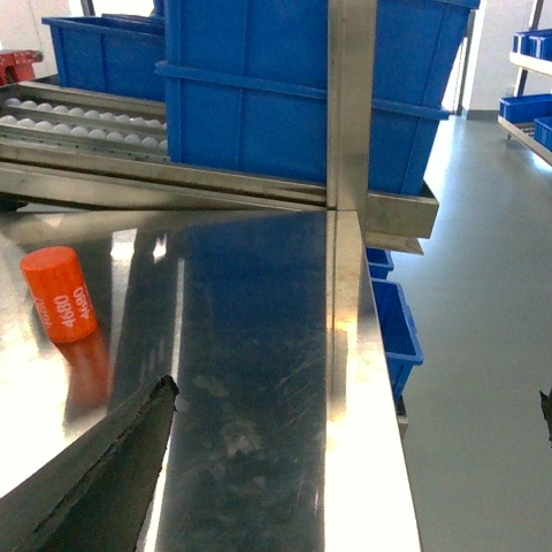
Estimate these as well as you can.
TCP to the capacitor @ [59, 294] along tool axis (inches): 11
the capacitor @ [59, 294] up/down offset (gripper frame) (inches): 6 down
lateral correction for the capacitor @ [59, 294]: left
